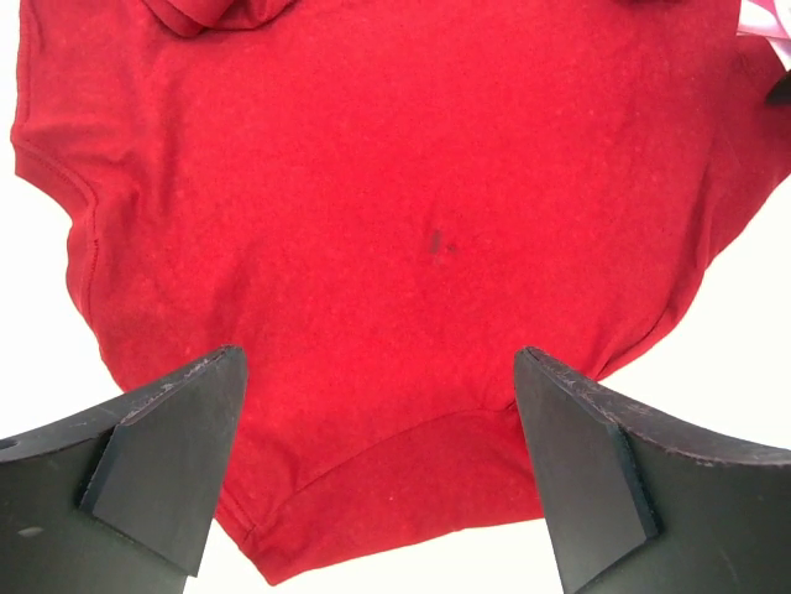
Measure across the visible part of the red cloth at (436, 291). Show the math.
True span ≈ 44.1 cm
Opposite edges: (71, 291), (695, 291)
Apparent span = 695 - 71 = 624 px
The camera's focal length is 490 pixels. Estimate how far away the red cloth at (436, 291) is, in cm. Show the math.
Distance from the camera = focal length × true span / apparent span = 490 × 44.1 / 624 = 34.6 cm
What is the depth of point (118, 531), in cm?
8.3
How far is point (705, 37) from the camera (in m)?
0.40
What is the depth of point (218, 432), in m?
0.13
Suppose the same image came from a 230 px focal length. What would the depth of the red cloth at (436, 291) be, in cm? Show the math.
Distance from the camera = focal length × true span / apparent span = 230 × 44.1 / 624 = 16.3 cm
